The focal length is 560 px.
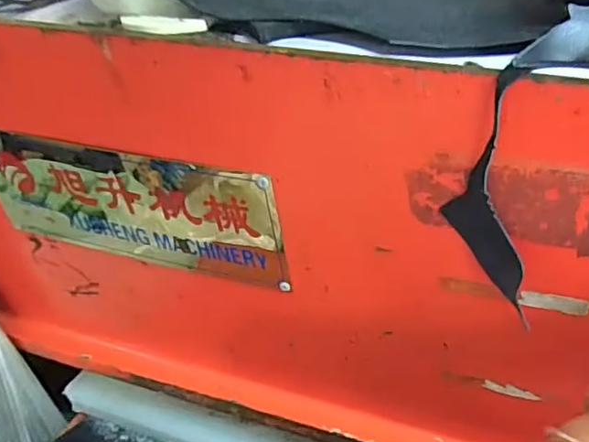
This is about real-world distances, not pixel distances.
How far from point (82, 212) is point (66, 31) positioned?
15.9 centimetres

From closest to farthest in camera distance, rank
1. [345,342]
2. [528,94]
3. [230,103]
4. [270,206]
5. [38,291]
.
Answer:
[528,94], [230,103], [270,206], [345,342], [38,291]

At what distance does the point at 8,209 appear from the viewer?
542mm

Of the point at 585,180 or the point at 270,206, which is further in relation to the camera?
the point at 270,206

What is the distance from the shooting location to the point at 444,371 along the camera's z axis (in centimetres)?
40.3

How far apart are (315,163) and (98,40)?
0.490 feet

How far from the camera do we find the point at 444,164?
306 millimetres

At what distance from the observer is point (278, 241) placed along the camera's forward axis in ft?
1.34

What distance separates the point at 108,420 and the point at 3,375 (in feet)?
0.37

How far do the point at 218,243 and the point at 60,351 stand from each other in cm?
28.8

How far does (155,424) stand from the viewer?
640mm

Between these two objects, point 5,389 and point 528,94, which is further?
point 5,389

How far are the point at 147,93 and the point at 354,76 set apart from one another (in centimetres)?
14.7

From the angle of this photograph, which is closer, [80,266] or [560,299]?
[560,299]

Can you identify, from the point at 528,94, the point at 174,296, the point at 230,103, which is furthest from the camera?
the point at 174,296

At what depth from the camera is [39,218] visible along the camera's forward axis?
527 mm

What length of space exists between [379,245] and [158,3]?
20.0cm

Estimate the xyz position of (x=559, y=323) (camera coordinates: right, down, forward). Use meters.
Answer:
(0.170, 0.066, 0.330)

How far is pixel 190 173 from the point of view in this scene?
411mm

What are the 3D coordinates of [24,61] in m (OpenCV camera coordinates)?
(-0.173, -0.104, 0.419)

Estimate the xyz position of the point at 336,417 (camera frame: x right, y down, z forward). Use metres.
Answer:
(0.038, 0.175, 0.487)

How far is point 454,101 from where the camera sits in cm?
28.1

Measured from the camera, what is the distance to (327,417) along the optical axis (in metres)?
0.49
